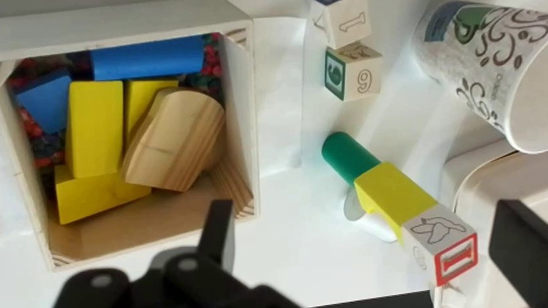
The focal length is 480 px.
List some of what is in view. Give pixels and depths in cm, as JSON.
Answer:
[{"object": "wooden block", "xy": [175, 139], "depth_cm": 30.4}, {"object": "box", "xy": [114, 28], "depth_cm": 24.2}]

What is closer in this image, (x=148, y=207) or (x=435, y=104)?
(x=148, y=207)

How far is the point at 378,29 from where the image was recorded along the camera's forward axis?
0.357 meters

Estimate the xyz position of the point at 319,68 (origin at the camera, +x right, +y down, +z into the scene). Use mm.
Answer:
(33, -62, 353)

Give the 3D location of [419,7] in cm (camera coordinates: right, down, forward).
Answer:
(10.8, -10.9, 36.2)

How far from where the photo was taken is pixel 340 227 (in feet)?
1.463

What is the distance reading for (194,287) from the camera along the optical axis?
104 millimetres

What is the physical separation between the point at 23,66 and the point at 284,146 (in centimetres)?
18.5

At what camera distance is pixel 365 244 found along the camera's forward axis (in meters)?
0.472

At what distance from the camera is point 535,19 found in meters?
0.293

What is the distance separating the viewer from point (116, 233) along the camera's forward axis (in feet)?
0.981

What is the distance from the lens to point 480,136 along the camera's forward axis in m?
0.459

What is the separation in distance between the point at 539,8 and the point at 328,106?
0.677 feet

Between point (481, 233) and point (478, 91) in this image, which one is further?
point (481, 233)

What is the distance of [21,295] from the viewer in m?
0.348

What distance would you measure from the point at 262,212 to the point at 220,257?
27.6 cm

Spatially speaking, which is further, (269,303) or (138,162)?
(138,162)

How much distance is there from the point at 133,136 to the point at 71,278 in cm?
19.9
